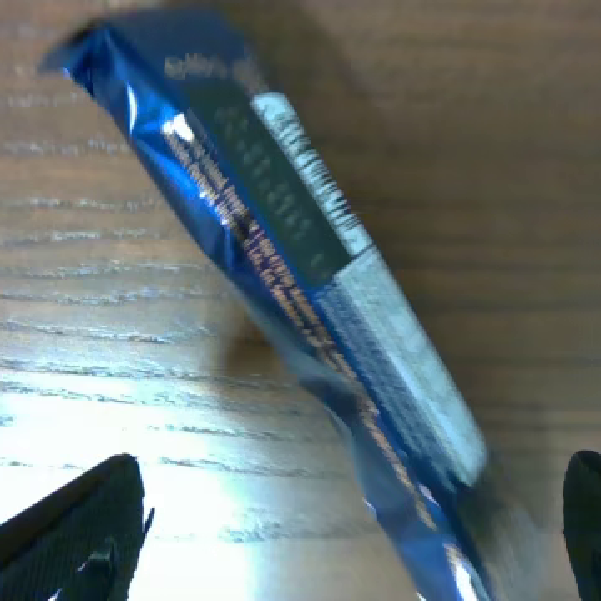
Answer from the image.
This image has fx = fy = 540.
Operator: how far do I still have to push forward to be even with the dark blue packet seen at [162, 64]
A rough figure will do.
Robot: Around 2 cm to go.
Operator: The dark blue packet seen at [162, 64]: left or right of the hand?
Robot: I'm going with left.
